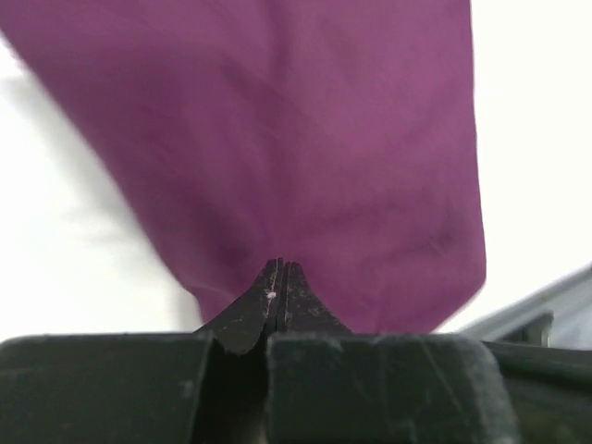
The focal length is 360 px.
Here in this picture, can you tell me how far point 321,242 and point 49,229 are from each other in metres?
0.14

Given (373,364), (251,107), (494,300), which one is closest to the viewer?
(373,364)

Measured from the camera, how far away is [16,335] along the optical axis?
173 mm

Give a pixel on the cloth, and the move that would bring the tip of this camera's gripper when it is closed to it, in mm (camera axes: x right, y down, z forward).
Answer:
(305, 139), offset (10, -64, 48)

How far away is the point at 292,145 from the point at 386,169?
0.246 feet

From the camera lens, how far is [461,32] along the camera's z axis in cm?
24.3

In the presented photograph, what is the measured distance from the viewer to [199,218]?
17.9 centimetres

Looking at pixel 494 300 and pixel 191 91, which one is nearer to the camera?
pixel 191 91

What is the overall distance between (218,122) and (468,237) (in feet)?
0.85

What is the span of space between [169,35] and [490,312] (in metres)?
0.46

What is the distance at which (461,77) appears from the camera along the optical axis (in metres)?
0.26

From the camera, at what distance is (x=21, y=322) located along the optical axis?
0.567 feet

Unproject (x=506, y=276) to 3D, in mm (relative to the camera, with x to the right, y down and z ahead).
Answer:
(255, 60, 440)

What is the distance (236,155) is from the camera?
0.18 m

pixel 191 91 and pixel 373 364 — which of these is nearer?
pixel 373 364

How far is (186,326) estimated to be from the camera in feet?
0.73

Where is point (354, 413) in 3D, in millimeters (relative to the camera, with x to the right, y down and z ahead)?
(5, 16, 30)

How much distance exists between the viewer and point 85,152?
16.6 centimetres
